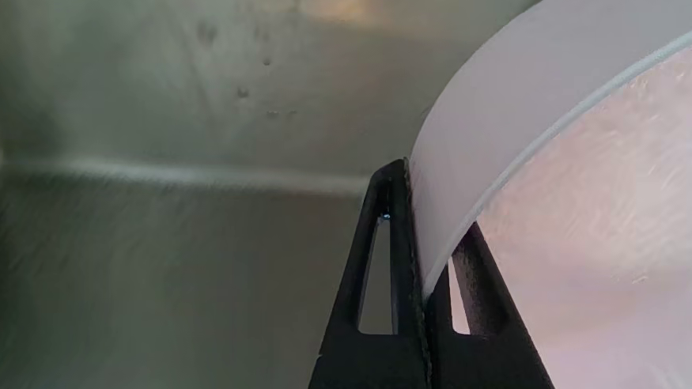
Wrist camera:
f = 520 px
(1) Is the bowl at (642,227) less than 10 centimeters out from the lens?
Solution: No.
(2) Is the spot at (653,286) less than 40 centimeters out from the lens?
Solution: Yes.
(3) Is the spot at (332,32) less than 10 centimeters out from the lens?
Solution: No.
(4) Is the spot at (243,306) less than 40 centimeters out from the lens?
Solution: Yes.
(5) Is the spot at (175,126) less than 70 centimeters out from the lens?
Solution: Yes.
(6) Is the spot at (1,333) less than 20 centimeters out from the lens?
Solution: No.
